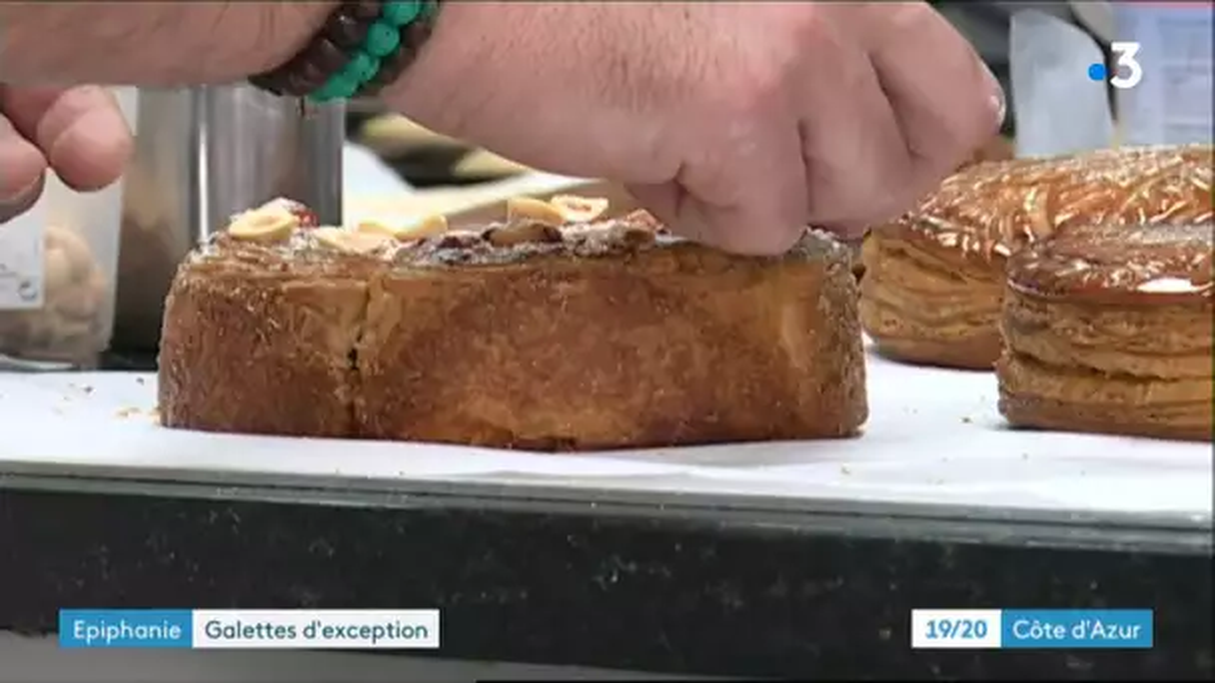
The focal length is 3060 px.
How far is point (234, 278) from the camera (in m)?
0.623
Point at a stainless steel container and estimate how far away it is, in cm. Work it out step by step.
Location: (212, 182)
Edges: (112, 344), (340, 104)
Span in pixels = sqrt((340 - 112)^2 + (344 - 104)^2) = 331 px
Physical span: about 9.5 cm
Depth = focal length * physical span / span in pixels = 3060 * 9.5 / 331 = 87.8 cm
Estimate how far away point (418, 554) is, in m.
0.546
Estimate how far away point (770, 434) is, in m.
0.601
